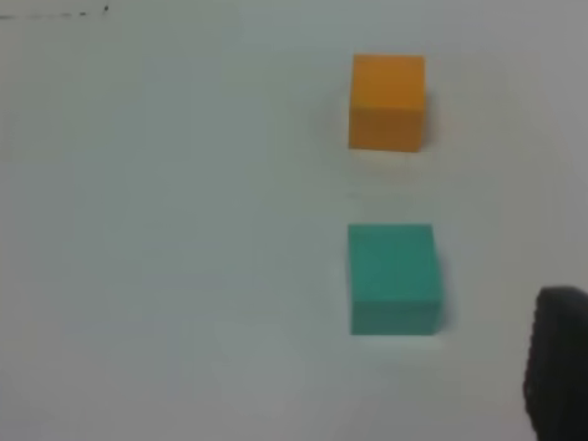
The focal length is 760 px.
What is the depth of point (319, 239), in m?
0.403
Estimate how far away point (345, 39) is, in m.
0.500
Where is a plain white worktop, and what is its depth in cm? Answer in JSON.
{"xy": [198, 167], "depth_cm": 43.9}
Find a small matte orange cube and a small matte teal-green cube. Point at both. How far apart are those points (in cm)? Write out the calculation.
Small matte orange cube: pixel (386, 101), depth ≈ 41.4 cm
Small matte teal-green cube: pixel (393, 277), depth ≈ 35.0 cm
Gap across the image ≈ 8.5 cm
Depth gap = 41.4 - 35.0 = 6.4 cm
Distance = sqrt(gap across the image^2 + depth gap^2) = sqrt(8.5^2 + 6.4^2) = 10.6 cm
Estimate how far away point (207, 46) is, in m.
0.504
